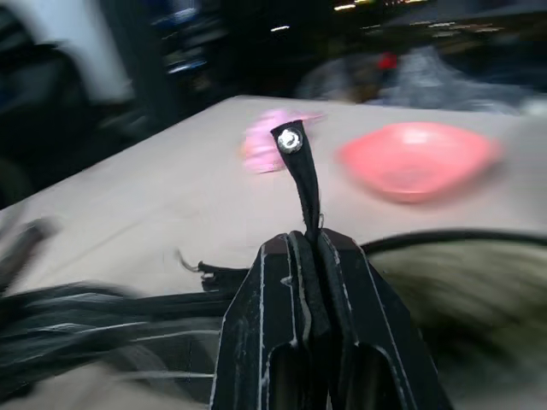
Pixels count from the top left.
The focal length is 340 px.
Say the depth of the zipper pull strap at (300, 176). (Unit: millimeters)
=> 89
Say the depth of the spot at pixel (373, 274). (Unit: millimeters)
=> 70
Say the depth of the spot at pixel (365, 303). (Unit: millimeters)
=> 63
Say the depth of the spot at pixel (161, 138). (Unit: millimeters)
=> 789
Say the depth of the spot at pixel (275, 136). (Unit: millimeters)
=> 92
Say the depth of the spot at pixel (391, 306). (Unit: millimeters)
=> 63
